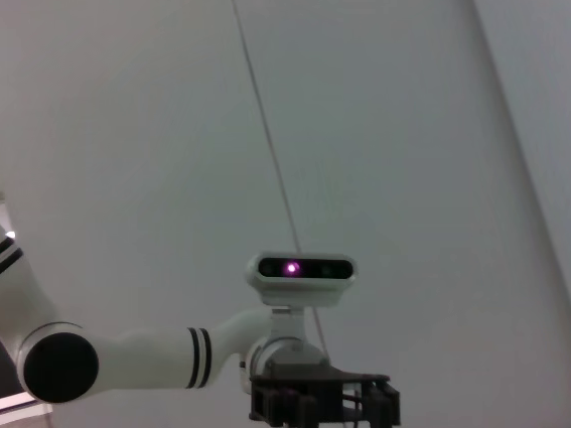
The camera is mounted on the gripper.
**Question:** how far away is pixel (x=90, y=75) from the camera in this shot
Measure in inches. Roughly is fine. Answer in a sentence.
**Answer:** From the lens, pixel (x=90, y=75) is about 35 inches away.

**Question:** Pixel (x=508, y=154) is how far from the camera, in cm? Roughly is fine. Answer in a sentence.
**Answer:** The camera is separated from pixel (x=508, y=154) by 94 centimetres.

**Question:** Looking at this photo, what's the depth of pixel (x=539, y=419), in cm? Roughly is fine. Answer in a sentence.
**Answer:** Pixel (x=539, y=419) appears at a camera distance of 91 centimetres.

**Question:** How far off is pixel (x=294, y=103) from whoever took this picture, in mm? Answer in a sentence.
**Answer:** The distance from the camera to pixel (x=294, y=103) is 919 millimetres.

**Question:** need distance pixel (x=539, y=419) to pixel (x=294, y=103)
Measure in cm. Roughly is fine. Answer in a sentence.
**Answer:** The 3D distance between pixel (x=539, y=419) and pixel (x=294, y=103) comes to 59 centimetres.

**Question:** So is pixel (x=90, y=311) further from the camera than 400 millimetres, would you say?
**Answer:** yes

